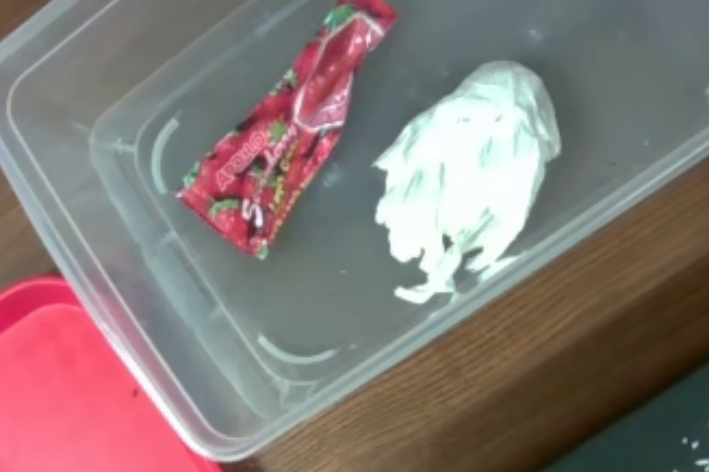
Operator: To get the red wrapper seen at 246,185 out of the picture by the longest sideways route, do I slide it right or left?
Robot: right
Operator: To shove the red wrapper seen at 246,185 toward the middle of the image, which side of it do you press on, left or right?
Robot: left
